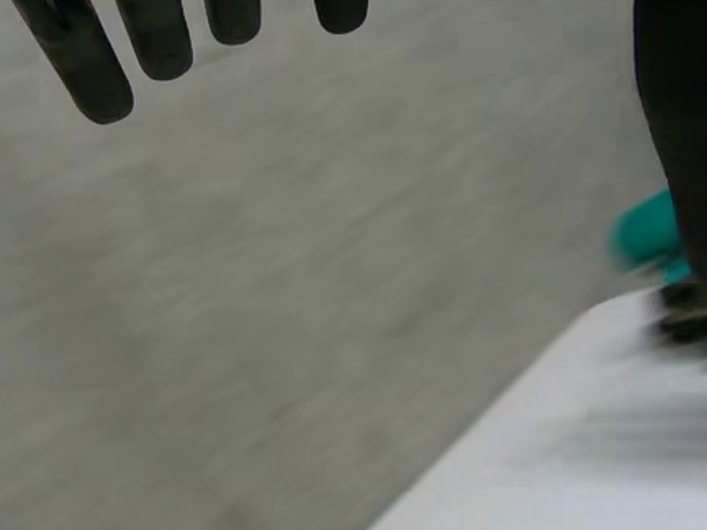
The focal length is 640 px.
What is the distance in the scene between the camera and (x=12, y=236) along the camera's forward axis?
24.30 inches

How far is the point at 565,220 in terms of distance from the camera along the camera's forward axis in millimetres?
1012

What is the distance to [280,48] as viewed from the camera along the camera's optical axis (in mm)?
822

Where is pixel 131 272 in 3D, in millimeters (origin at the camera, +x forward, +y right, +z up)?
(665, -229, -8)

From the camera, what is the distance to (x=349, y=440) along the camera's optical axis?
0.74 metres

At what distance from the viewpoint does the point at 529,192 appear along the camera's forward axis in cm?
98.6

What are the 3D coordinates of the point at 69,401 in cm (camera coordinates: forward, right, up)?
(60.8, -26.9, -13.0)

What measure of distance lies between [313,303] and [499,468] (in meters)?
0.28

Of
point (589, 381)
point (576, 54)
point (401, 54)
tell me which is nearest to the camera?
point (589, 381)

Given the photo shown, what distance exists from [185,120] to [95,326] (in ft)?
0.84

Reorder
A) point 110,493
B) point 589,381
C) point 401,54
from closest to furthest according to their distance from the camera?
point 110,493 < point 589,381 < point 401,54

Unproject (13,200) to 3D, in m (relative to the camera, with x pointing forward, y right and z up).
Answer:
(0.625, -0.332, 0.063)

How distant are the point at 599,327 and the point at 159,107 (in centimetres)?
63.5

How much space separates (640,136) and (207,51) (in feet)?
2.64

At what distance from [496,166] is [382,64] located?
0.749 ft

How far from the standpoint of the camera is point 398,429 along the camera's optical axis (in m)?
0.78

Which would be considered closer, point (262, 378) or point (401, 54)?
point (262, 378)

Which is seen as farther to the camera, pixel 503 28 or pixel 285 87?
pixel 503 28

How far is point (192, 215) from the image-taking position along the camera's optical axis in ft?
2.33

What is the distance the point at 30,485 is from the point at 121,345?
0.15m

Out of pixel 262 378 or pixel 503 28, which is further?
pixel 503 28

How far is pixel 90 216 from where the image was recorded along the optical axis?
25.90 inches

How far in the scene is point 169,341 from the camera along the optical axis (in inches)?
26.28
